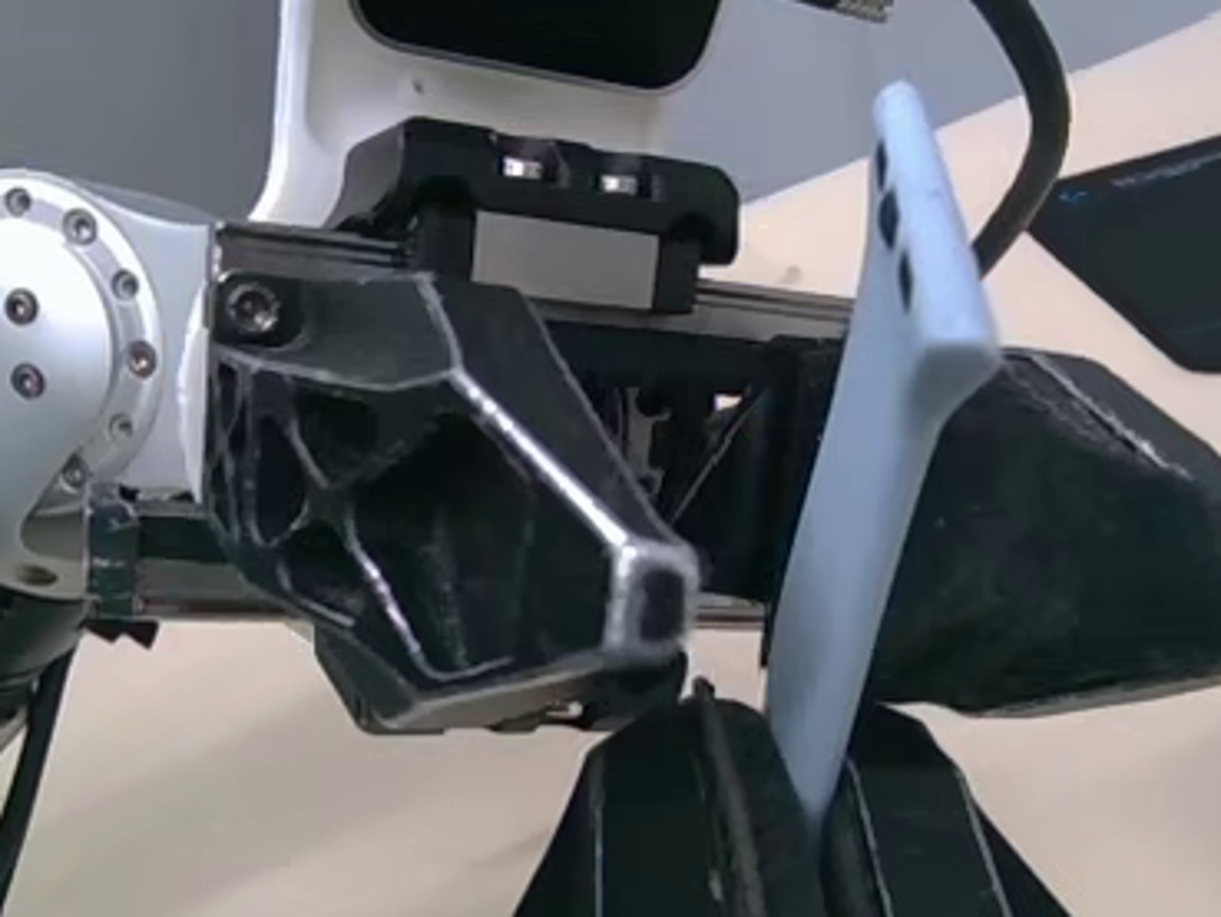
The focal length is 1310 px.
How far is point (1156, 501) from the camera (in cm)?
8.4
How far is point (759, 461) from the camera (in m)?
0.146
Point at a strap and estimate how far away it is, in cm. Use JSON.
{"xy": [885, 435], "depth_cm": 6.5}
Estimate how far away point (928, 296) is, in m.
0.062
